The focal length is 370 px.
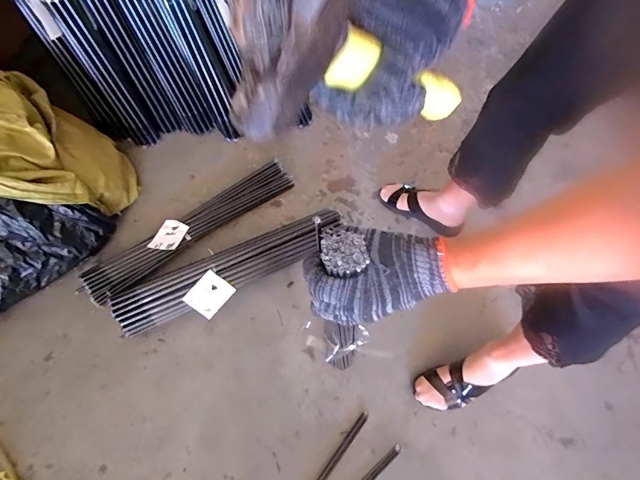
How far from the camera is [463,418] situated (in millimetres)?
792

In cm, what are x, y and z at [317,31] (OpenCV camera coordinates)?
(-0.1, -9.8, 17.5)

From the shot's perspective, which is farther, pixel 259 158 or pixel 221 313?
pixel 259 158

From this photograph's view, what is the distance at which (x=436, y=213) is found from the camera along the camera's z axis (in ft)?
2.97

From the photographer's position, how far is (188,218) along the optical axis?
965mm

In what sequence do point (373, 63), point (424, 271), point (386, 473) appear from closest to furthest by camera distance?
point (373, 63) < point (424, 271) < point (386, 473)

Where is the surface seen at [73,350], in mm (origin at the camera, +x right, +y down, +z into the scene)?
(-563, 251, 851)

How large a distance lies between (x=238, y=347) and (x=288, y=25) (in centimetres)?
78.1

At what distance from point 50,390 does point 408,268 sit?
0.88 m

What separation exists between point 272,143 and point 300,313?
0.55 m

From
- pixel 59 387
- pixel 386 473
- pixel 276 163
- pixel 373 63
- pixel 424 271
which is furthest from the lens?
pixel 276 163

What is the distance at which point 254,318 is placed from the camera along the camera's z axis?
89.1 centimetres

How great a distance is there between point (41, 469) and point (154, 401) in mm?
230

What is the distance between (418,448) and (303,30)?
0.81 meters

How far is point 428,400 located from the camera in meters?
0.77

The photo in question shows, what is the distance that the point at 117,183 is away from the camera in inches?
38.17

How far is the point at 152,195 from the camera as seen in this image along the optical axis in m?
1.02

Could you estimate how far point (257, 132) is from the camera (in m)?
0.21

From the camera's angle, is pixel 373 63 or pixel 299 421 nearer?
pixel 373 63

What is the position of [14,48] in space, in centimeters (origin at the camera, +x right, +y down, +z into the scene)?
(-106.6, -66.7, 129.7)

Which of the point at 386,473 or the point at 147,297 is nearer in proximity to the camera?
the point at 386,473

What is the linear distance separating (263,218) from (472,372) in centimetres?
62.3

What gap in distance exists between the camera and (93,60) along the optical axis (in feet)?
3.14
